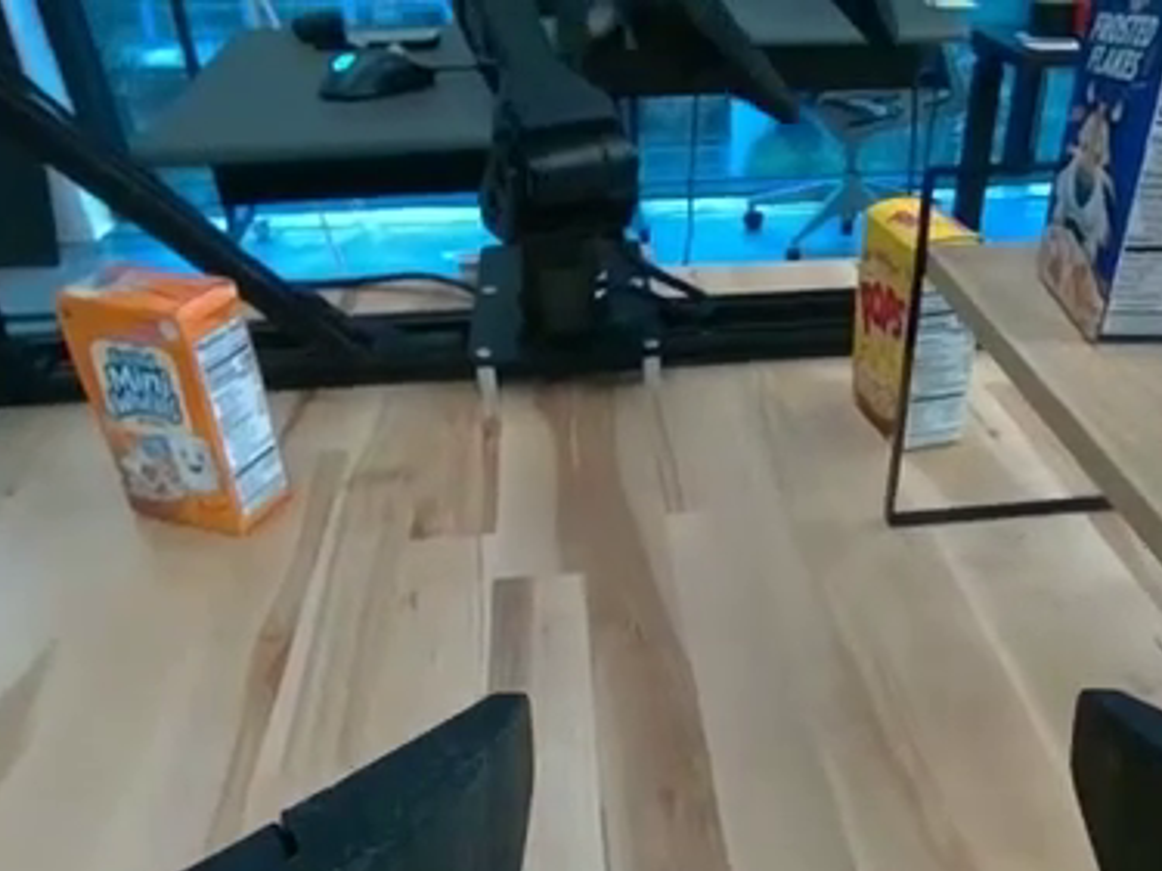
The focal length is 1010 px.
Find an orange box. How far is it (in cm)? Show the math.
Location: (153, 323)
Endpoints: (137, 267), (212, 529)
Size in pixels = sqrt((212 - 137)^2 + (529 - 267)^2) = 273 px
Actual size: about 13.1 cm
Depth = focal length * actual size / size in pixels = 1010 * 13.1 / 273 = 48.5 cm
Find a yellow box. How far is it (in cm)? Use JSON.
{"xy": [937, 413], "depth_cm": 58.0}
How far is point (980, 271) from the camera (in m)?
0.420
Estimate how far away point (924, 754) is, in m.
0.398
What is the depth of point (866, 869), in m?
0.355
